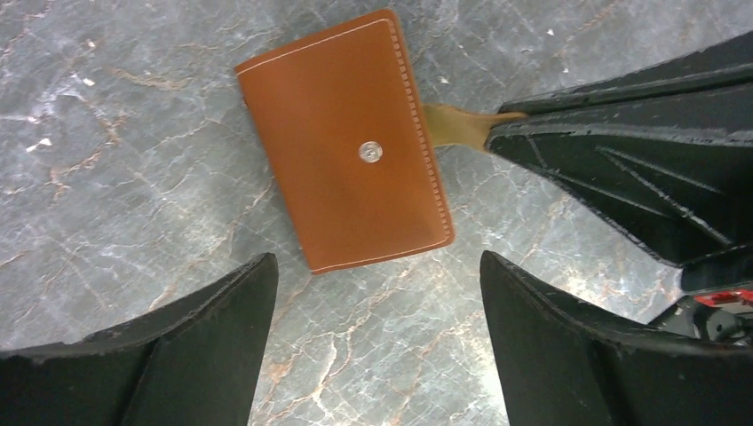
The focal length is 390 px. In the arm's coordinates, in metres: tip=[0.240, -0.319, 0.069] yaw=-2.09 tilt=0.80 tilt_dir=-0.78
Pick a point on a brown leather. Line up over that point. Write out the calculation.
Brown leather: pixel (330, 93)
Where the gripper would land: (361, 246)
Offset right in the picture: about -0.014 m
Offset up in the picture: about 0.067 m
Picture right, in the arm's axes = (cos(yaw), sin(yaw)) = (cos(-2.09), sin(-2.09)) = (-0.496, -0.868)
Picture up, in the arm's axes = (-sin(yaw), cos(yaw)) = (0.868, -0.496)
Move = offset right * picture right + offset up * picture up = -0.014 * (-0.496, -0.868) + 0.067 * (0.868, -0.496) = (0.065, -0.021) m
Goal = tip + move = (0.240, -0.319) + (0.065, -0.021) = (0.305, -0.340) m
Distance to move = sqrt(0.065^2 + (-0.021)^2) = 0.068 m
Already lined up (within 0.02 m)? 0.068 >= 0.02, so no
